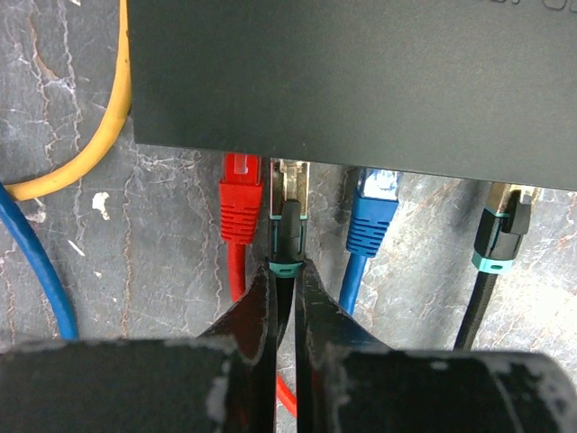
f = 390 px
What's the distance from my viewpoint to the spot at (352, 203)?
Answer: Around 0.140 m.
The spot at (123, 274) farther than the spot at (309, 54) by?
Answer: My estimate is 0.059 m.
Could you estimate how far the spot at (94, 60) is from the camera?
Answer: 0.120 m.
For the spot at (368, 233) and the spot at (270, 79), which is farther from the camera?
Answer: The spot at (368, 233), it's more distant.
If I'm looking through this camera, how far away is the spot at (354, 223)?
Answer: Roughly 0.127 m.
